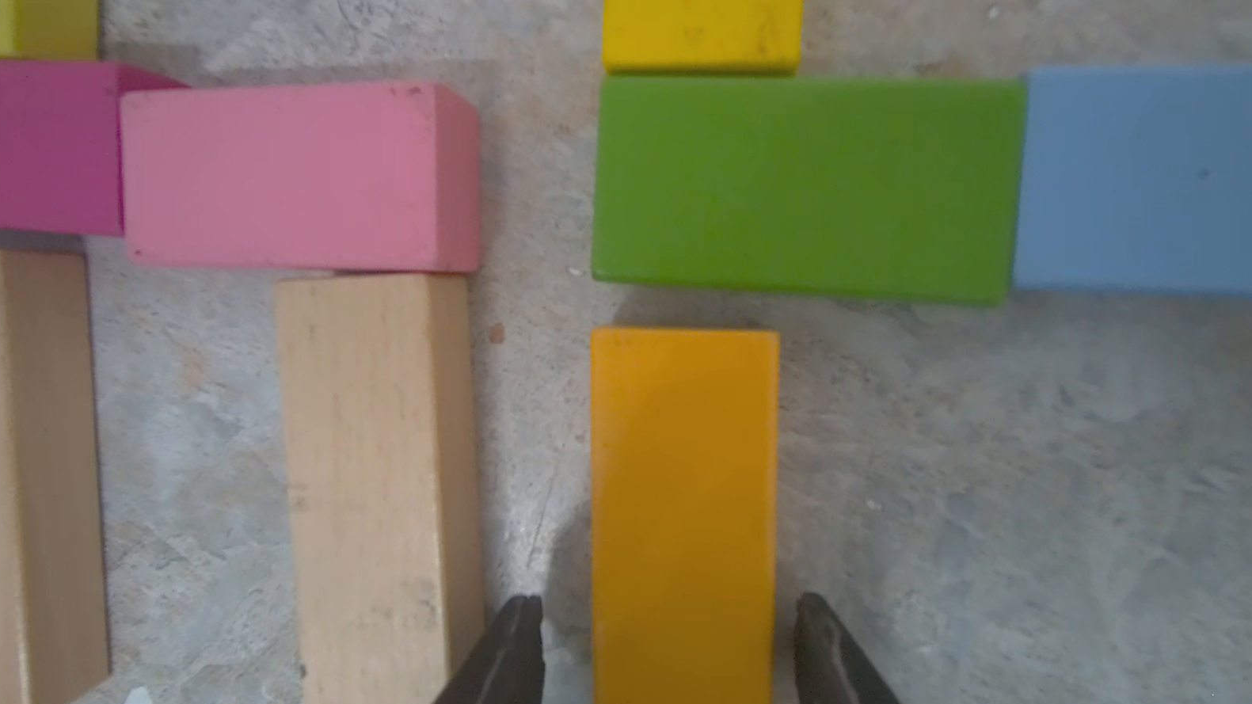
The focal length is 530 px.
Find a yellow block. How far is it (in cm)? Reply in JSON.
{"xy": [682, 389], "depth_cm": 8.3}
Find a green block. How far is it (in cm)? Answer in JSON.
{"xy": [766, 184], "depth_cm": 8.0}
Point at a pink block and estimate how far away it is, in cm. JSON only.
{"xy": [333, 174], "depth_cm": 9.0}
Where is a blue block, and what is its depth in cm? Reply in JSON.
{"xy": [1210, 180], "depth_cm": 7.2}
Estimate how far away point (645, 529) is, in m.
0.085
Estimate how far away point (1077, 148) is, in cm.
7.4
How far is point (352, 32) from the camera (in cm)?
10.4
